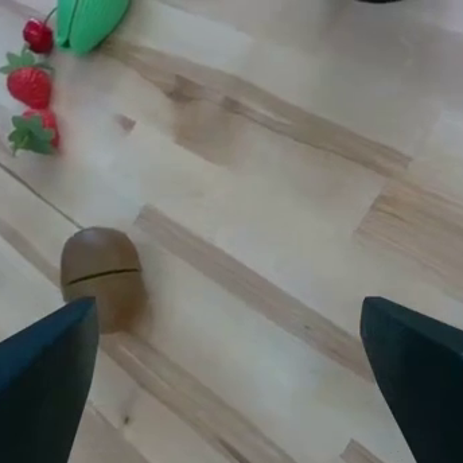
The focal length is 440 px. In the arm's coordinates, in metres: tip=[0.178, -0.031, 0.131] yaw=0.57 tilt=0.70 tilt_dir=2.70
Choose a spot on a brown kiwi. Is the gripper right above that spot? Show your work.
Brown kiwi: at (102, 275)
Spot straight below the gripper: (328, 326)
Error right in the image ≈ -0.118 m
Error up in the image ≈ 0.028 m
Image right, in the arm's axes = (cos(yaw), sin(yaw)) = (cos(0.57), sin(0.57)) = (0.842, 0.540)
Image up, in the arm's axes = (-sin(yaw), cos(yaw)) = (-0.540, 0.842)
Move = error right * image right + error up * image up = -0.118 * (0.842, 0.540) + 0.028 * (-0.540, 0.842) = (-0.114, -0.040) m
Target = tip + move = (0.178, -0.031) + (-0.114, -0.040) = (0.064, -0.071) m
Distance to move = sqrt((-0.114)^2 + (-0.040)^2) = 0.121 m
Lined up (within 0.02 m)? 0.121 >= 0.02, so no
